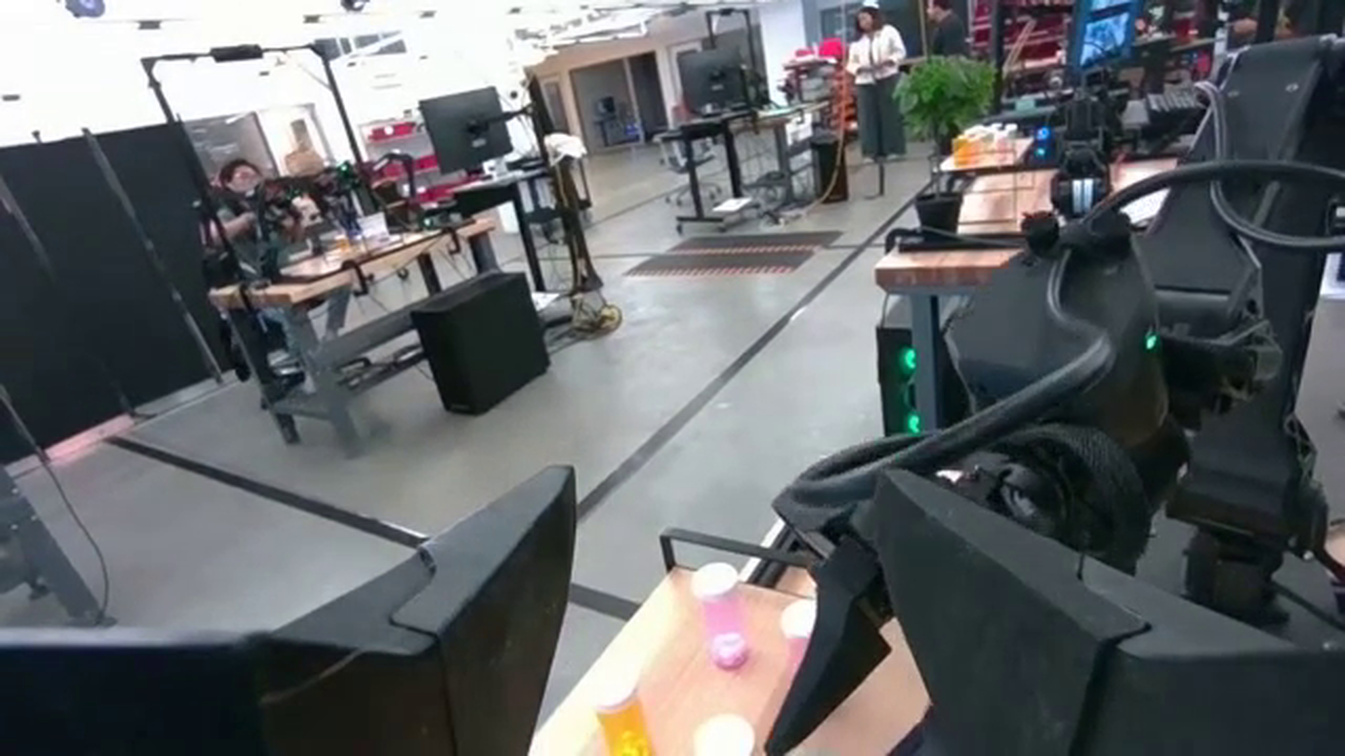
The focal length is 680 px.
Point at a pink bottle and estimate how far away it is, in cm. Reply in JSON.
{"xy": [717, 576], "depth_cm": 40.7}
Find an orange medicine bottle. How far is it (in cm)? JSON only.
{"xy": [618, 710], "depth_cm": 33.5}
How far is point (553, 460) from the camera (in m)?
2.78
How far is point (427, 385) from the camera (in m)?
3.83
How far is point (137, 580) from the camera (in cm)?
252.4
